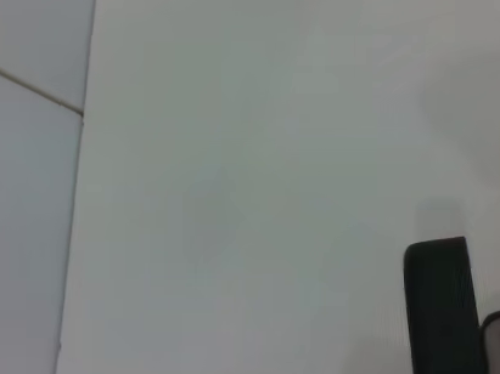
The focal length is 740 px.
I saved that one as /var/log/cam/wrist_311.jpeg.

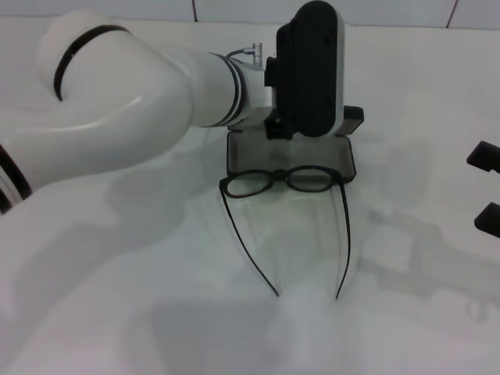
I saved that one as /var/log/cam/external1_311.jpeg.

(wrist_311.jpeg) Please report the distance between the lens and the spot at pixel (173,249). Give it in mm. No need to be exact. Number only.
372
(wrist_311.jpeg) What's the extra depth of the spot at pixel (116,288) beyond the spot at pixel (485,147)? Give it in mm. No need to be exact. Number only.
102
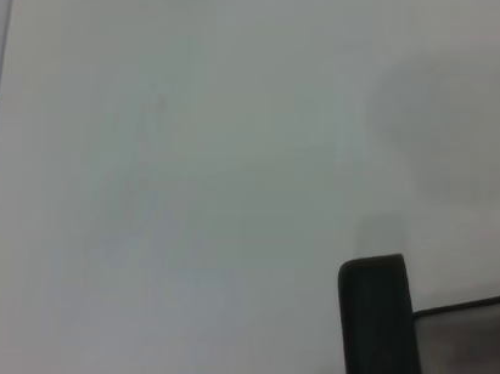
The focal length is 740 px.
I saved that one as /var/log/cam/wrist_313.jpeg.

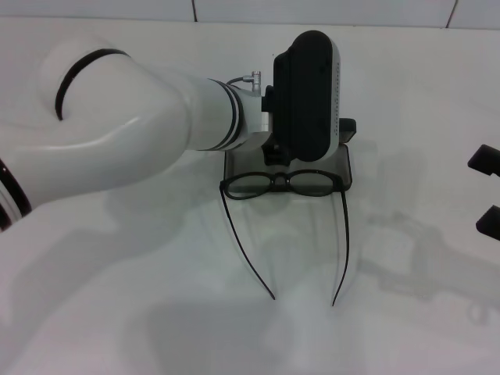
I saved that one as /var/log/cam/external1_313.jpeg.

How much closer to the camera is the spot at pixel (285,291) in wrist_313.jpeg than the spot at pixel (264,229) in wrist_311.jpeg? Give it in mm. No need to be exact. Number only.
56
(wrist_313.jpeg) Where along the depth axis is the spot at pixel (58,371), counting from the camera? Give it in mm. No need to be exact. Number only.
337
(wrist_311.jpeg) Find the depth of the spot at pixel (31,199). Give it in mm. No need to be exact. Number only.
401
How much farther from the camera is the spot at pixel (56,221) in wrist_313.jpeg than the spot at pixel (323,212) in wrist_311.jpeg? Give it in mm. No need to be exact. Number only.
50
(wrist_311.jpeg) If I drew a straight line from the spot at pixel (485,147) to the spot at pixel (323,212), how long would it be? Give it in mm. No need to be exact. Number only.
72
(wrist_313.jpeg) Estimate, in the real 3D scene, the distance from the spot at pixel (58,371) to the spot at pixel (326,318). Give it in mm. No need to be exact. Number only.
138
